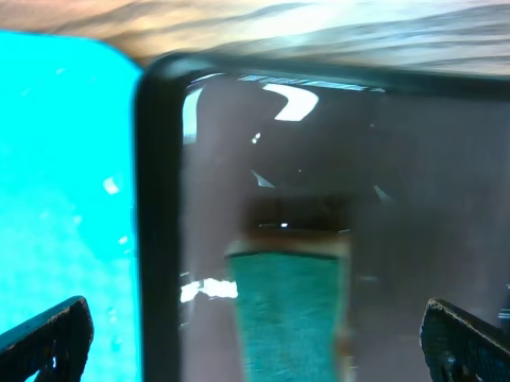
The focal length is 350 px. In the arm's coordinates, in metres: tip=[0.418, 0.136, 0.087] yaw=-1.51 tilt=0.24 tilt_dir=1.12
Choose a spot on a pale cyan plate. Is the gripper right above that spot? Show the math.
Pale cyan plate: pixel (26, 94)
Going straight down, the gripper lands at: (291, 206)
Error right in the image ≈ -0.154 m
Error up in the image ≈ 0.052 m
Image right, in the arm's axes = (cos(yaw), sin(yaw)) = (cos(-1.51), sin(-1.51)) = (0.061, -0.998)
Image up, in the arm's axes = (-sin(yaw), cos(yaw)) = (0.998, 0.061)
Move = error right × image right + error up × image up = -0.154 × (0.061, -0.998) + 0.052 × (0.998, 0.061) = (0.043, 0.157) m
Target = tip + move = (0.418, 0.136) + (0.043, 0.157) = (0.461, 0.293) m
Distance to move = √(0.043² + 0.157²) = 0.163 m
Lined up (within 0.02 m)? 0.163 ≥ 0.02, so no
